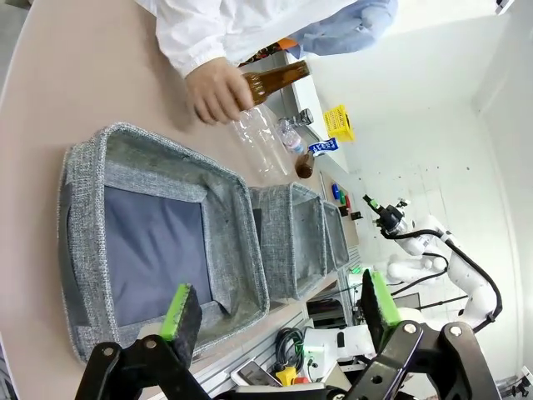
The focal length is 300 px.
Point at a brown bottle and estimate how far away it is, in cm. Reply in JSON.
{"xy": [258, 83], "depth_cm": 47.5}
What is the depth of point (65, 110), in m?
0.272
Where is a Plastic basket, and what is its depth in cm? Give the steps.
Location: (336, 118)
Edges: (332, 109), (343, 141)
Size in the image = sqrt((343 - 332)**2 + (141 - 109)**2) = 34 px
Actual size ~ 27.3 cm
Depth = focal length * actual size / size in the image = 300 * 27.3 / 34 = 240.9 cm
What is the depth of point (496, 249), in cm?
279.7
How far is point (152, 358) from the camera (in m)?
0.086
